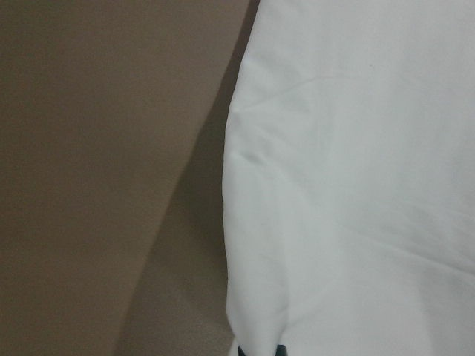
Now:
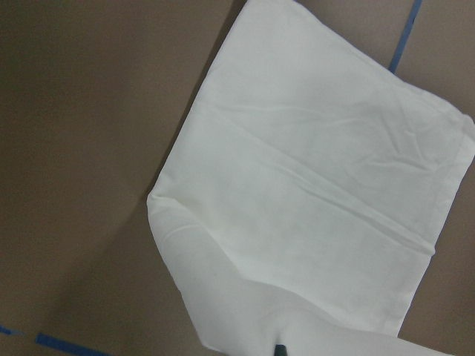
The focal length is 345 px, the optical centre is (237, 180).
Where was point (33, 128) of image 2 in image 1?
out of view
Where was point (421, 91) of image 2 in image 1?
out of view
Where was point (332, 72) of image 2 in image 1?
out of view
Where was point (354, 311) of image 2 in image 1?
out of view
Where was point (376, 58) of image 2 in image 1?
out of view
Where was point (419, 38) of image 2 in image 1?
out of view
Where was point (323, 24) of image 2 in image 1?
out of view
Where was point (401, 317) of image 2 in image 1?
out of view
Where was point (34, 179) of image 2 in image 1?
out of view
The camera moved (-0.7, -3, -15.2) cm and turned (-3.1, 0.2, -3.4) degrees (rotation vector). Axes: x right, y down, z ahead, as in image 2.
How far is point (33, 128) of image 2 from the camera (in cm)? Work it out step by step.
Match in image 1: out of view, so can't triangulate
Estimated depth ≈ 32.1 cm
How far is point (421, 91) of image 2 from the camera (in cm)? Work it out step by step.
Match in image 1: out of view, so can't triangulate
Estimated depth ≈ 41.7 cm
